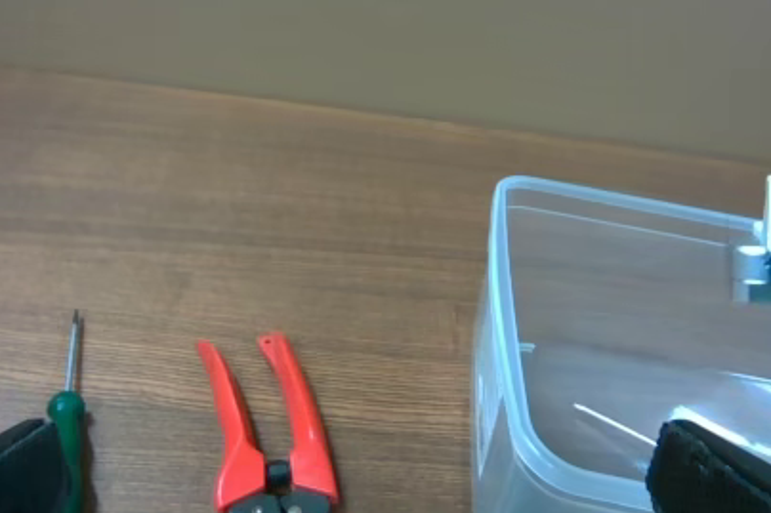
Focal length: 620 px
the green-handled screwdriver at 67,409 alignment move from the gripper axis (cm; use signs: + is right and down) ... [-13.2, 12.0]
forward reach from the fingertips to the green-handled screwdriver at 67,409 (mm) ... 141
